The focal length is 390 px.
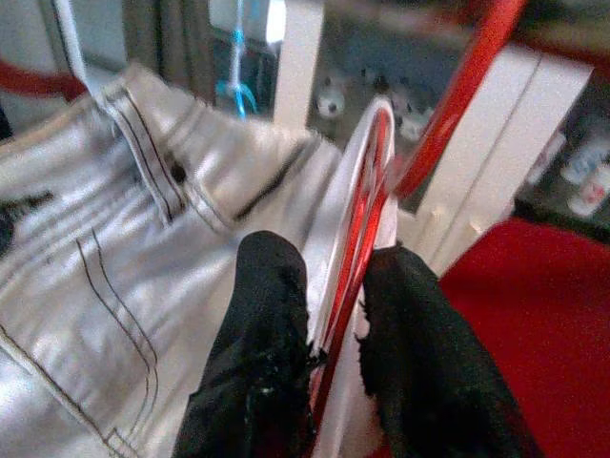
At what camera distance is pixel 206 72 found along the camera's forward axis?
923 mm

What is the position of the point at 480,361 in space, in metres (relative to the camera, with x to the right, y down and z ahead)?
(0.028, 0.022, 0.061)

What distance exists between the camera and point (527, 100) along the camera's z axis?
507mm

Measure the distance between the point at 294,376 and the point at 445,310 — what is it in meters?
0.029

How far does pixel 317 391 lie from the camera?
0.085 metres

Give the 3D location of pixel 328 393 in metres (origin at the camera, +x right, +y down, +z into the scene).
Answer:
(0.005, 0.038, 0.085)

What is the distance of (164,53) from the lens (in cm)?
84.5

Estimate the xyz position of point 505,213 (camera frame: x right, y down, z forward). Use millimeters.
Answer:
(329, -17, 626)

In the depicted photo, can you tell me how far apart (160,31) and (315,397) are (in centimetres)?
93.3

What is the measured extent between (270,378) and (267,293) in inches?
0.63

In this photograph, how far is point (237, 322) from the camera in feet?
0.220

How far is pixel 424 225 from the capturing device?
0.676 m

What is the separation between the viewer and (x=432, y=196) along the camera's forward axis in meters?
0.649

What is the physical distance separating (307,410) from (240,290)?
0.083ft

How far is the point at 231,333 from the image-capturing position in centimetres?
6.6

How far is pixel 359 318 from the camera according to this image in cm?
8.8
